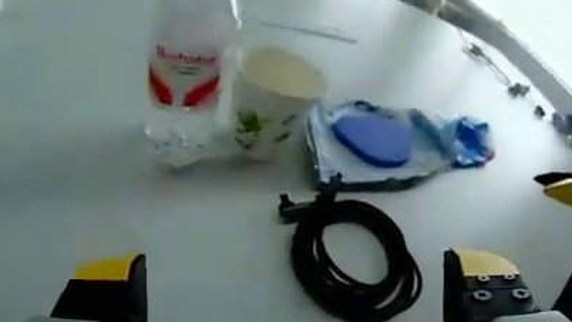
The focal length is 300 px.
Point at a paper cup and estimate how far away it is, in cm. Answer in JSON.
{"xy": [281, 73], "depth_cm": 25.8}
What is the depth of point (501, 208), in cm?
34.1
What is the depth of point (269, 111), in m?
0.217
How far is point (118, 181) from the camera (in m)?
0.198
